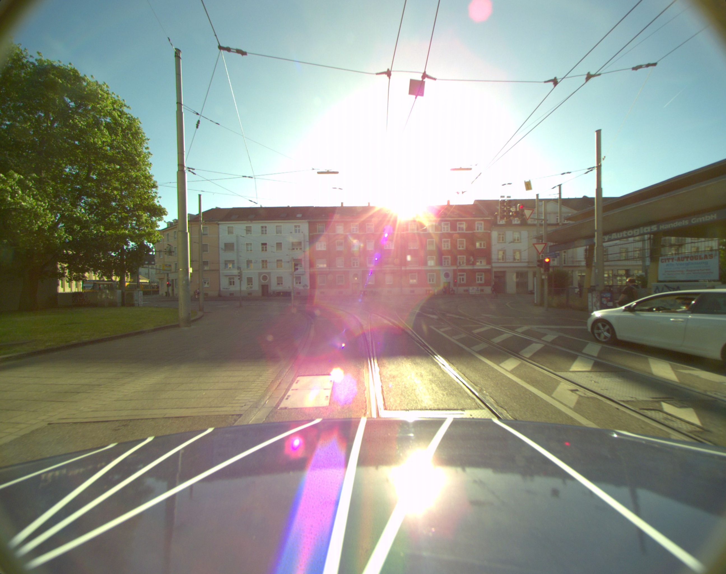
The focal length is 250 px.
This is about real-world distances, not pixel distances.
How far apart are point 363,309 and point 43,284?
83.4ft

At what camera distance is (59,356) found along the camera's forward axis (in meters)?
6.49

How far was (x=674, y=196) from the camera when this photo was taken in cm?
957

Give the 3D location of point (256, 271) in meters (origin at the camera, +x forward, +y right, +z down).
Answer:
(50.55, -21.46, -3.60)

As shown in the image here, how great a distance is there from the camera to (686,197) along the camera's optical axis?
9.25 m

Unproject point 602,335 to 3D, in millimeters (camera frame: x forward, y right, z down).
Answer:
(6652, 6199, 1190)

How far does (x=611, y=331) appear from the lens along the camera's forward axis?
6.38 meters

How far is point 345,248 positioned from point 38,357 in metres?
45.7

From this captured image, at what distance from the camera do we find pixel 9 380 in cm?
489

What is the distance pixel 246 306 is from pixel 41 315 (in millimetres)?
11371

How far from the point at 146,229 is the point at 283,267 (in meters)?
31.0

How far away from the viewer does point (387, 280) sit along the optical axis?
5083 cm

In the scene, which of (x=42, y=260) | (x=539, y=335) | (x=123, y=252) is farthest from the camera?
(x=123, y=252)

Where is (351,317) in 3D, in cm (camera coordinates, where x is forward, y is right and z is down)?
(1380, -69, 149)

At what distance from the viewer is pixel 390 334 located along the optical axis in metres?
8.78

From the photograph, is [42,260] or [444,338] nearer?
[444,338]

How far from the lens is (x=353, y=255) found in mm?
50493

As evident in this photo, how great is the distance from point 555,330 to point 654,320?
419cm

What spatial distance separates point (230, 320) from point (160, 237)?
397 inches

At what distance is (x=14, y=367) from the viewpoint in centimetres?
562

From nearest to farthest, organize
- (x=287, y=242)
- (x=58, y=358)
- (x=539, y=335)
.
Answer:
1. (x=58, y=358)
2. (x=539, y=335)
3. (x=287, y=242)

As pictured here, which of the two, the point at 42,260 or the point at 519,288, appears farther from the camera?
the point at 519,288
